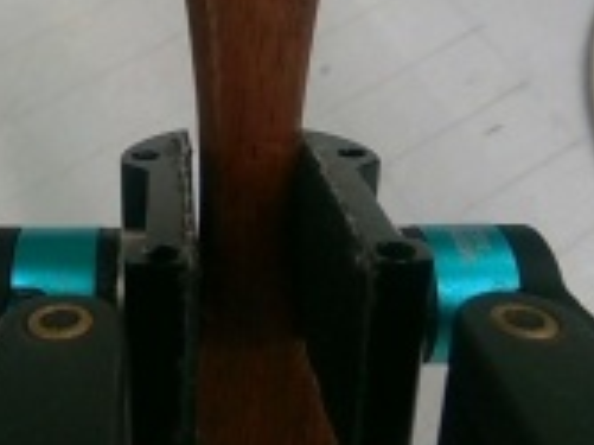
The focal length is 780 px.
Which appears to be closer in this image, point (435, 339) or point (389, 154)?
point (435, 339)

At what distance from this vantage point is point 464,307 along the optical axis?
73 mm

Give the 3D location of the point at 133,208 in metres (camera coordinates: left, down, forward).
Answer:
(0.020, -0.002, 0.091)

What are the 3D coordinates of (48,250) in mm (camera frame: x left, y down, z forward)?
(27, 3, 82)

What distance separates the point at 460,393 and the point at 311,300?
27mm

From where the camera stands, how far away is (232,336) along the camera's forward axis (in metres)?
0.099

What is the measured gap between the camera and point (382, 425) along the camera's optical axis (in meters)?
0.080

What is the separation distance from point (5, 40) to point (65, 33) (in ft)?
0.053

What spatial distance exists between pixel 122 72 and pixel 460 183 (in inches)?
3.50

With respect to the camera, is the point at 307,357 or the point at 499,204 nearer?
the point at 307,357

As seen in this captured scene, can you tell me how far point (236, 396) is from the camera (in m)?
0.099

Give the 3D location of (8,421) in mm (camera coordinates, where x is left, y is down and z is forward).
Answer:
(21, 14, 54)

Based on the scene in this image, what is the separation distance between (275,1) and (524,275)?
0.131 ft

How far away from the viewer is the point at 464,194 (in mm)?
196

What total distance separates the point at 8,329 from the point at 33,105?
13.7 centimetres

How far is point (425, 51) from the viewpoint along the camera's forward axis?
21.0 centimetres

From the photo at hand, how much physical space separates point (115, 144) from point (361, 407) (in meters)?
0.126

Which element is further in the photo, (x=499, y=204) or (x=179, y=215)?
(x=499, y=204)

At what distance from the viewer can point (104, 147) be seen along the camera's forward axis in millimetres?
187

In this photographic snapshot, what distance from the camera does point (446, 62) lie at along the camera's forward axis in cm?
21.0

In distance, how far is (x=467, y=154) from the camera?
0.658 ft
